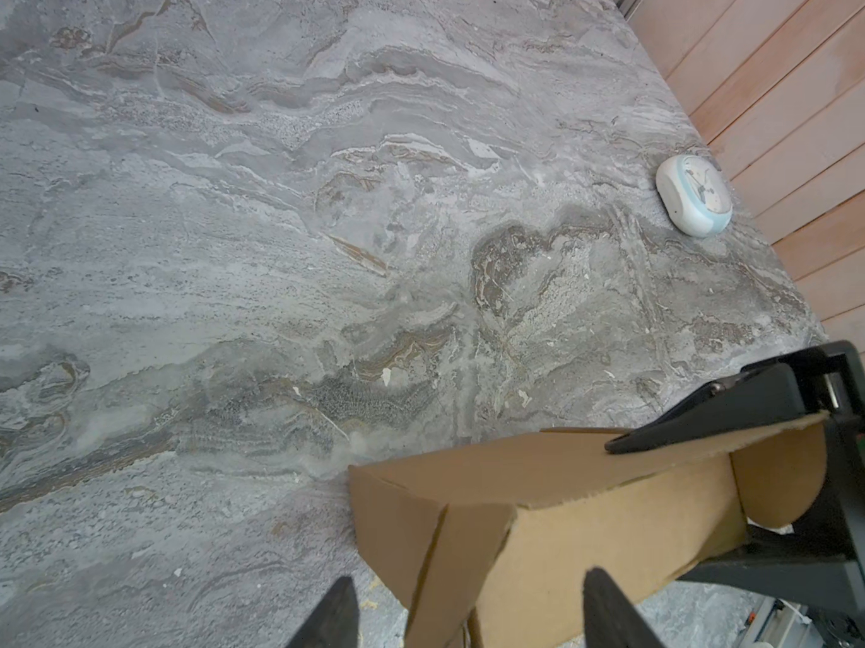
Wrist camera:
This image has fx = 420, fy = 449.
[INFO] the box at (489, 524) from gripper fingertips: 0.02 m
